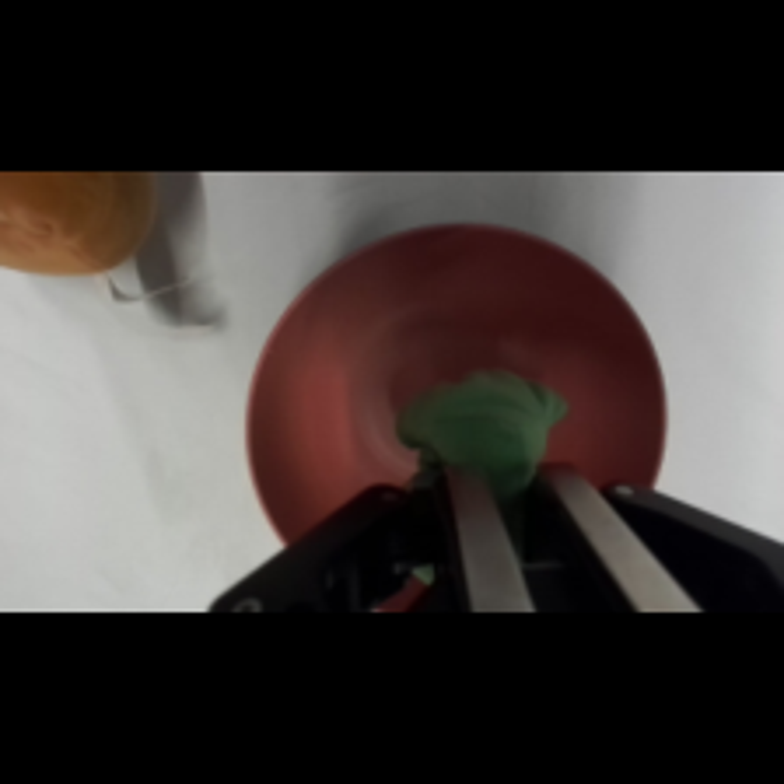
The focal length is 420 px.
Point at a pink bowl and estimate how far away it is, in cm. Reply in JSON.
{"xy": [351, 358], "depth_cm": 21.2}
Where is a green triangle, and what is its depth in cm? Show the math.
Location: (488, 421)
Opposite edges: (421, 398), (545, 454)
Apparent size = √((545 - 421)² + (454 - 398)²) = 136 px
Physical size ≈ 4.3 cm
Distance from the camera = focal length · physical size / apparent size = 420 · 4.3 / 136 = 13.3 cm
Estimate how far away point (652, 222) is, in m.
0.209
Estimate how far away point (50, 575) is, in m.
0.253
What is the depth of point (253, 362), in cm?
22.5
